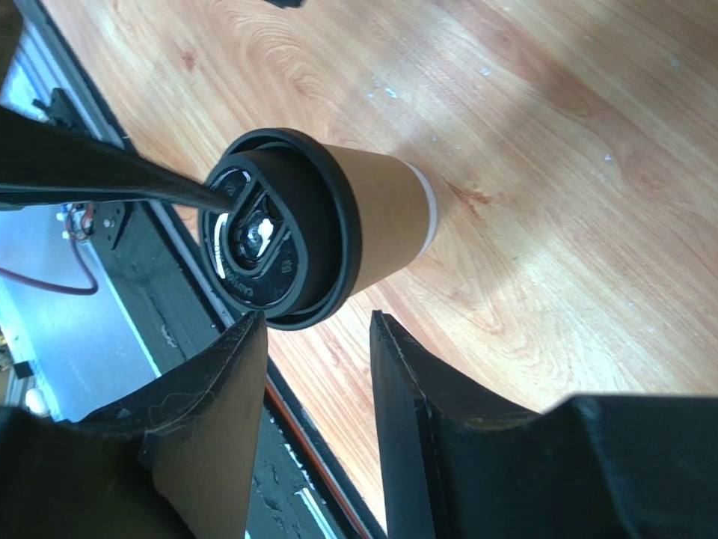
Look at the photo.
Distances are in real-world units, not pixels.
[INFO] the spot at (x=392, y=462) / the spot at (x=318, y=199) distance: 11 cm
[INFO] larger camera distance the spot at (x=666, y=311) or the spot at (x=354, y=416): the spot at (x=354, y=416)
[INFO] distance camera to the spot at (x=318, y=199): 18 cm
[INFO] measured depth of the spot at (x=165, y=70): 40 cm
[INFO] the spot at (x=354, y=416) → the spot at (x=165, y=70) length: 32 cm
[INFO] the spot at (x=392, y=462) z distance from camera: 10 cm
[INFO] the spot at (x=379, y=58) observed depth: 27 cm
